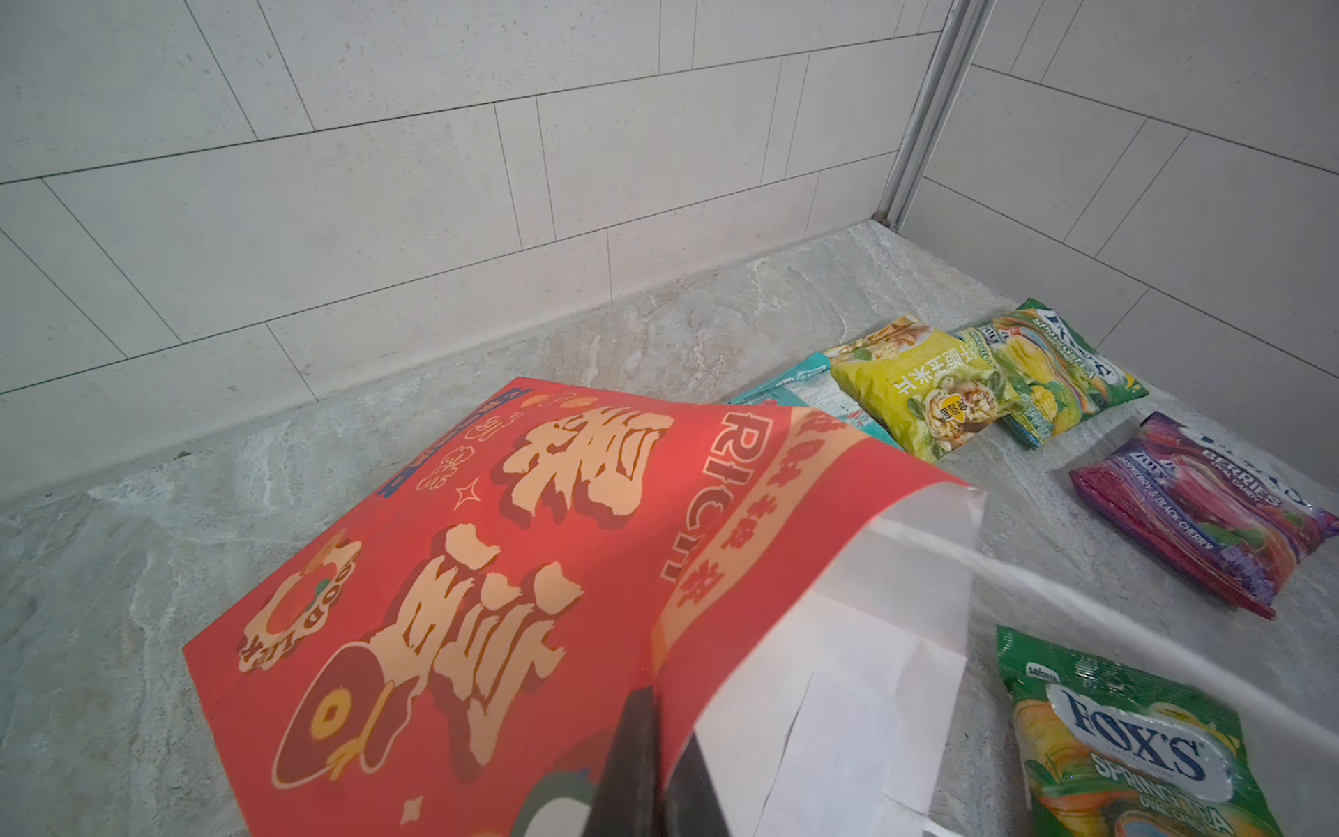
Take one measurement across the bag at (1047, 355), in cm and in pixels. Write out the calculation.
True span ~ 13.2 cm
Opposite edges: (1020, 305), (1083, 420)
Span in the image = sqrt((1083 - 1020)**2 + (420 - 305)**2) = 131 px
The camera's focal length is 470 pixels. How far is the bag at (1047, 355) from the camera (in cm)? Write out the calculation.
Depth = focal length * true span / span in the image = 470 * 13.2 / 131 = 47.4 cm
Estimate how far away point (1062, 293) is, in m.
0.600
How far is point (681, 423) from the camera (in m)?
0.156
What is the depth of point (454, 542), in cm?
16.8
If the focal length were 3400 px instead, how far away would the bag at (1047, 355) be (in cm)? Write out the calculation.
Depth = focal length * true span / span in the image = 3400 * 13.2 / 131 = 342.6 cm
